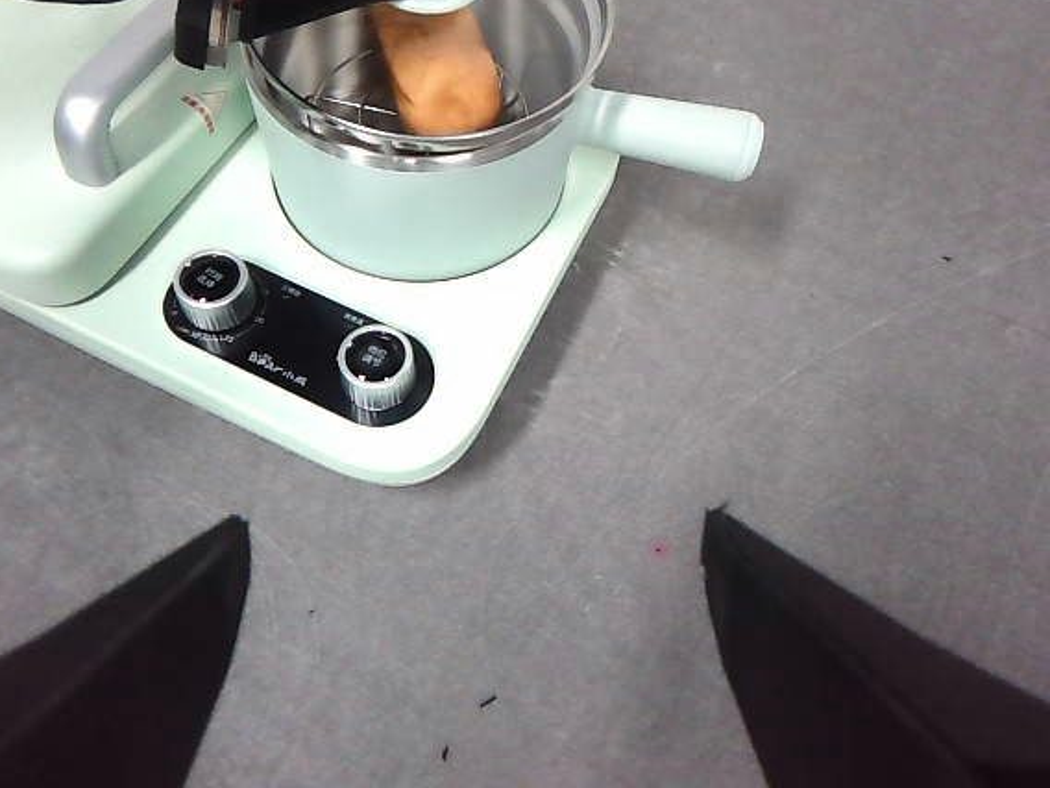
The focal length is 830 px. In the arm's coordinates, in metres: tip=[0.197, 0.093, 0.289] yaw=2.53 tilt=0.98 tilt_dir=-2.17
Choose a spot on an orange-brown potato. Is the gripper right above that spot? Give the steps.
Orange-brown potato: at (444, 71)
Where the gripper would land: (478, 786)
Error right in the image ≈ -0.016 m
Error up in the image ≈ 0.256 m
Image right, in the arm's axes = (cos(yaw), sin(yaw)) = (cos(2.53), sin(2.53)) = (-0.819, 0.574)
Image up, in the arm's axes = (-sin(yaw), cos(yaw)) = (-0.574, -0.819)
Move = error right × image right + error up × image up = -0.016 × (-0.819, 0.574) + 0.256 × (-0.574, -0.819) = (-0.134, -0.219) m
Target = tip + move = (0.197, 0.093) + (-0.134, -0.219) = (0.063, -0.126) m
Length of the move = √((-0.134)² + (-0.219)²) = 0.257 m
Lined up (within 0.02 m)? 0.257 ≥ 0.02, so no
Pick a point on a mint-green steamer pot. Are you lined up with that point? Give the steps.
Mint-green steamer pot: at (394, 204)
Where the gripper would land: (478, 786)
Error right in the image ≈ -0.037 m
Error up in the image ≈ 0.202 m
Image right, in the arm's axes = (cos(yaw), sin(yaw)) = (cos(2.53), sin(2.53)) = (-0.819, 0.574)
Image up, in the arm's axes = (-sin(yaw), cos(yaw)) = (-0.574, -0.819)
Move = error right × image right + error up × image up = -0.037 × (-0.819, 0.574) + 0.202 × (-0.574, -0.819) = (-0.086, -0.187) m
Target = tip + move = (0.197, 0.093) + (-0.086, -0.187) = (0.111, -0.094) m
Length of the move = √((-0.086)² + (-0.187)²) = 0.206 m
Lined up (within 0.02 m)? 0.206 ≥ 0.02, so no
